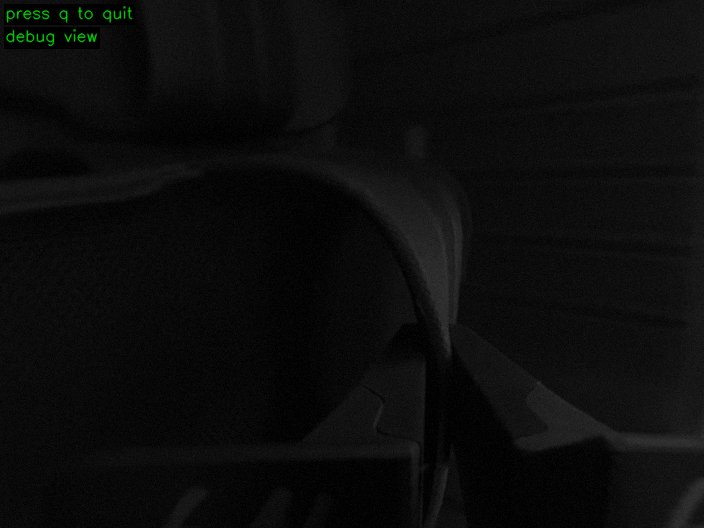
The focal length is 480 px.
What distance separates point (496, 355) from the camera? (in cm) It's about 8.5 cm away.
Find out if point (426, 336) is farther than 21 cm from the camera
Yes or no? no
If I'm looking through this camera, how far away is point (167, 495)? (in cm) It's roughly 3.7 cm from the lens.
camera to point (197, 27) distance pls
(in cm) Its depth is about 19.8 cm.
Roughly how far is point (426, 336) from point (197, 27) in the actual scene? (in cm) approx 17.3 cm
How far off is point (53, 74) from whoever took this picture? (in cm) Somewhere near 17.7 cm.
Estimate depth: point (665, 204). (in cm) 21.7 cm, roughly.
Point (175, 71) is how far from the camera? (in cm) Its depth is about 19.3 cm.
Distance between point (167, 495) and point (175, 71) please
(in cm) roughly 19.1 cm
